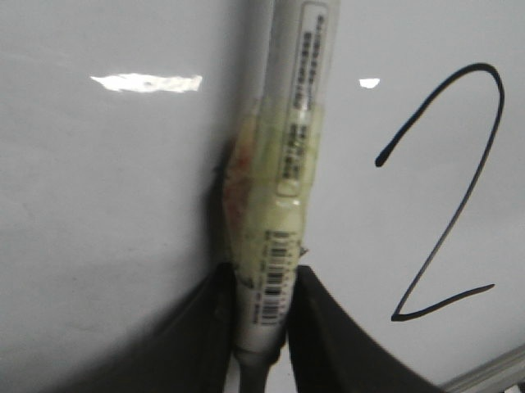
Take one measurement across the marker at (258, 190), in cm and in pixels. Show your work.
Physical size ≈ 2.2 cm
Endpoints: (224, 184), (308, 199)
Size in pixels = √((308 - 224)² + (199 - 184)²) = 85 px
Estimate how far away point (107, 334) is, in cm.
9.9
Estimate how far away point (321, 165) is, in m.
0.12
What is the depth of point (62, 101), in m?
0.08
